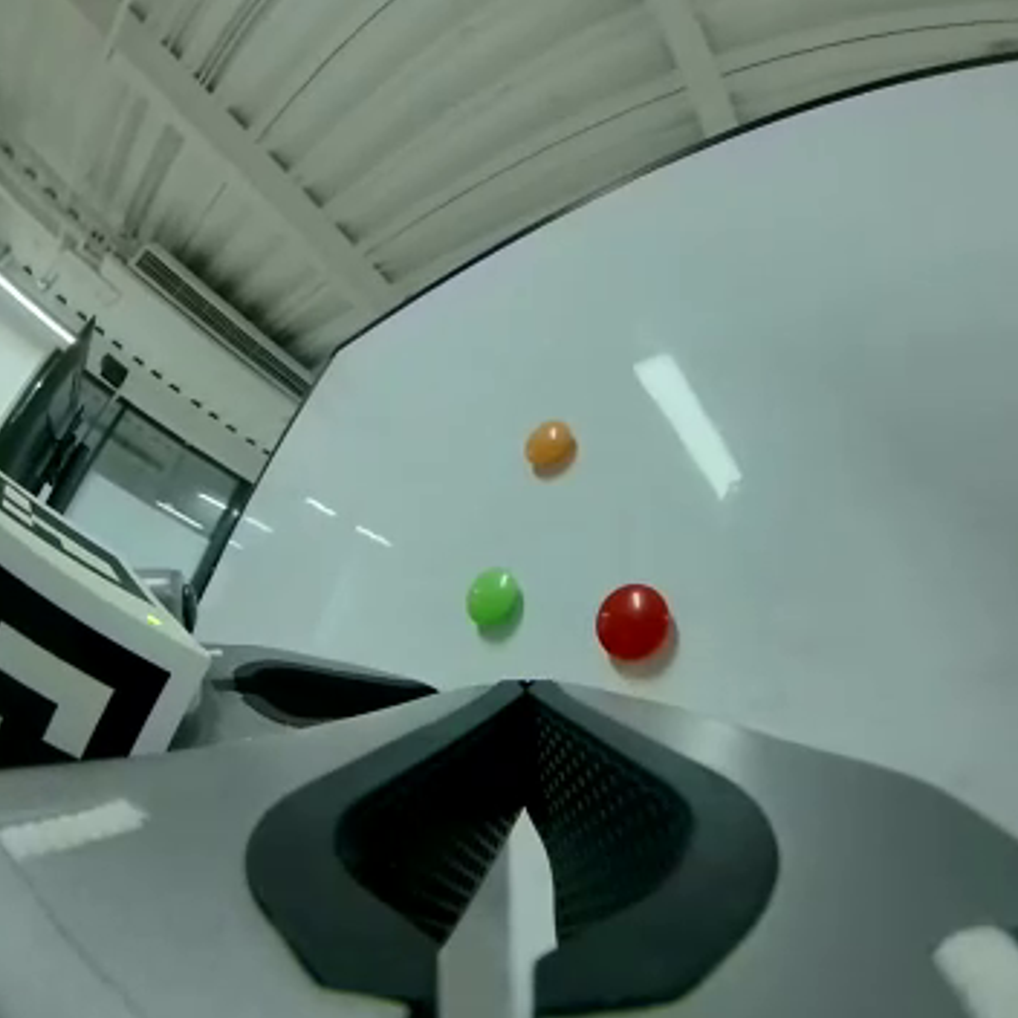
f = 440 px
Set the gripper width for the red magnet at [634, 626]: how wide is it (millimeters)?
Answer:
Roughly 28 mm
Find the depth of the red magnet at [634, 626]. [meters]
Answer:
Roughly 0.16 m
